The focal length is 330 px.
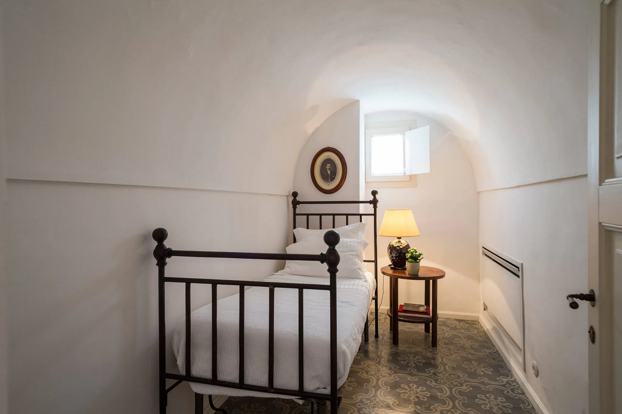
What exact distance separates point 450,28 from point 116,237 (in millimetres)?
2053

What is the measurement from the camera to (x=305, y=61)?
2.29 meters

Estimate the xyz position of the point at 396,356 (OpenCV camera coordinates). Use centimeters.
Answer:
(71, 125, 278)

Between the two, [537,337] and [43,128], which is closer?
[43,128]

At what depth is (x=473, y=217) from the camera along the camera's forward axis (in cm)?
368

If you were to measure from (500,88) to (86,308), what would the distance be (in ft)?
8.10

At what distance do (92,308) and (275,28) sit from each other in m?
1.61

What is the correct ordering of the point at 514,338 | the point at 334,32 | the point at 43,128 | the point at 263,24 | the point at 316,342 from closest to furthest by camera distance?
the point at 43,128, the point at 316,342, the point at 263,24, the point at 334,32, the point at 514,338

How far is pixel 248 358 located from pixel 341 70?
7.10 feet

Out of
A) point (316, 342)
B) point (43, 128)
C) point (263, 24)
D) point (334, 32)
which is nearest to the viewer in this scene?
point (43, 128)

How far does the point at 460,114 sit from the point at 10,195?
10.4 feet

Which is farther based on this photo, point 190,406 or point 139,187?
point 190,406

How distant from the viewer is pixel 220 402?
7.01 ft

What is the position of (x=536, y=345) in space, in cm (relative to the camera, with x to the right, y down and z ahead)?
(139, 85, 206)

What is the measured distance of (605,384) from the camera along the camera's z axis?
1.12 meters

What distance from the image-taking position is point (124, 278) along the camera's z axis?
1.44 m

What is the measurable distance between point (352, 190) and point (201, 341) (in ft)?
7.28

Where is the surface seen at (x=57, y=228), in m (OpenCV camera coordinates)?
(-0.88, 0.07, 1.16)

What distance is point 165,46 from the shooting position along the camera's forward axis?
4.73 ft

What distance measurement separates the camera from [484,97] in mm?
2400

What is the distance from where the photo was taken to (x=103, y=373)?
1.33m

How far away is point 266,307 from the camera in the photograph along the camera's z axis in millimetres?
1882

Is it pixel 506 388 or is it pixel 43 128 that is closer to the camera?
pixel 43 128
